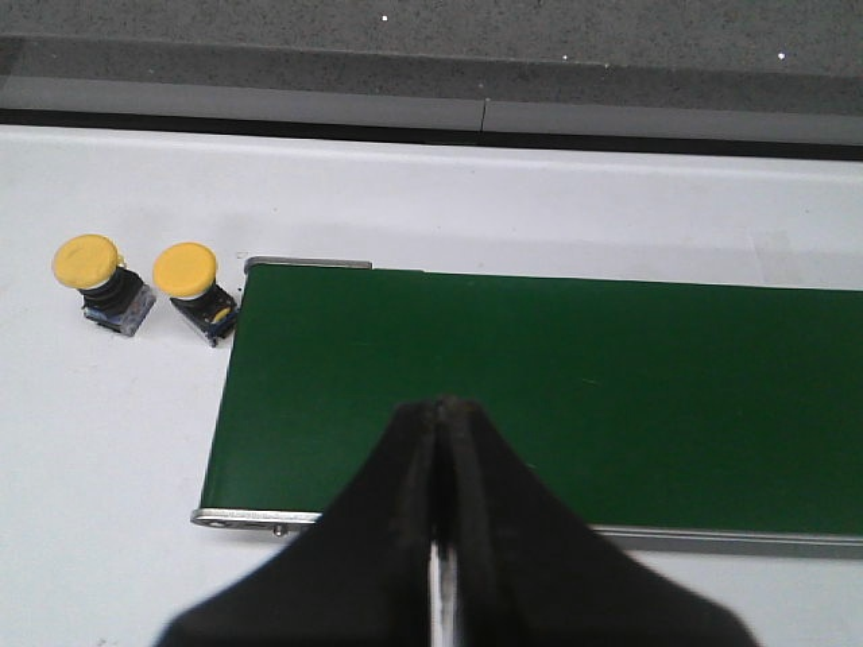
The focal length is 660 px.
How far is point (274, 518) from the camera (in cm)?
33.8
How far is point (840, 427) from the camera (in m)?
0.37
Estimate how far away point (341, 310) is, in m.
0.40
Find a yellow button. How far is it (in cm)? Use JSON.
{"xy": [184, 268], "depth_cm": 40.2}
